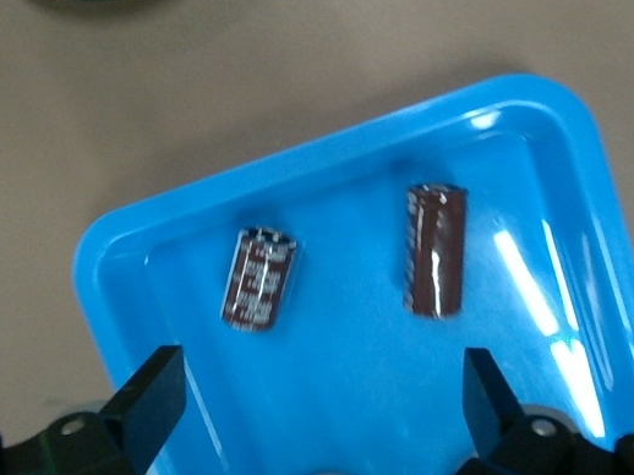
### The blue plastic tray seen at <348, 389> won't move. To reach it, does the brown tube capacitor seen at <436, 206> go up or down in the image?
down

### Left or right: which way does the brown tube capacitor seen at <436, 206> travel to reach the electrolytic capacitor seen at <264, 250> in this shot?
left

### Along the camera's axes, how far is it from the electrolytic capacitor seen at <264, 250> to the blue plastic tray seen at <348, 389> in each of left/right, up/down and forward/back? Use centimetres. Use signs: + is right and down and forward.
(4.0, 8.4, 3.7)

